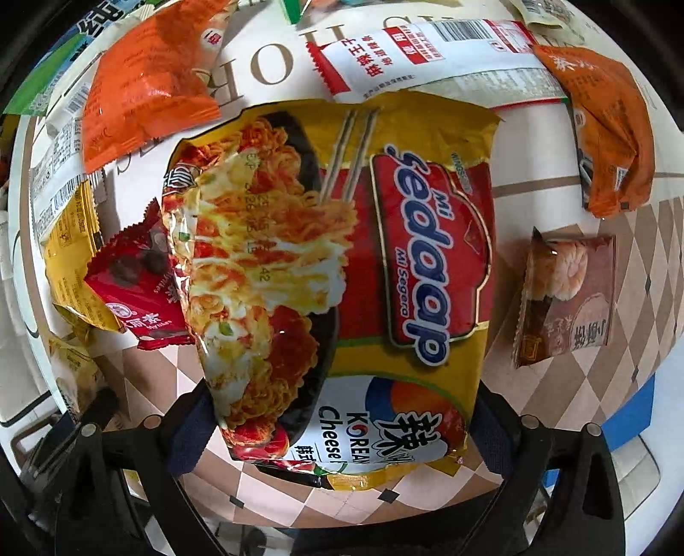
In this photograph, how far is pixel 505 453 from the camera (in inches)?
2.39

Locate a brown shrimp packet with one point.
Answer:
[568, 294]

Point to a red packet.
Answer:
[137,291]
